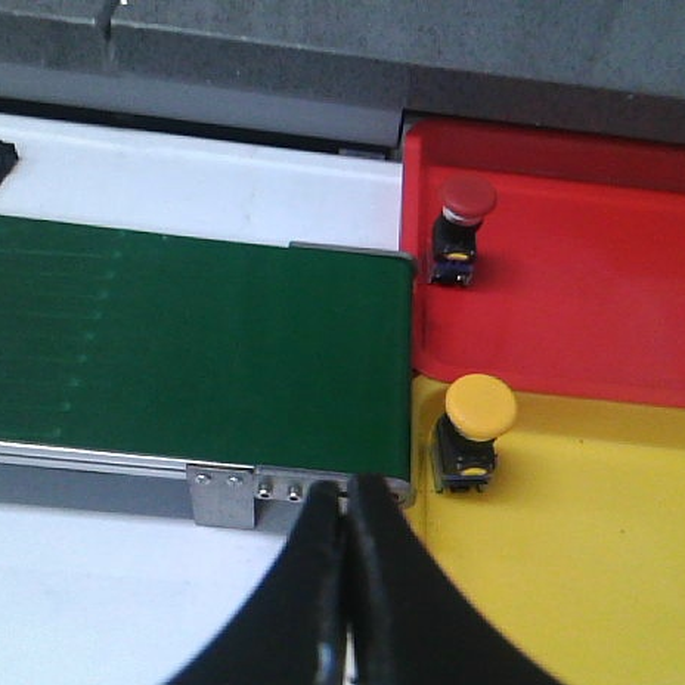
Operator: If x were measured leftward from the right edge, which of the yellow tray at 657,576 and the image centre would have the higher x, the object or the centre?
Robot: The centre.
Operator: To centre the red button at 468,200 in the photo, should the camera be panned left or right?
Robot: Right.
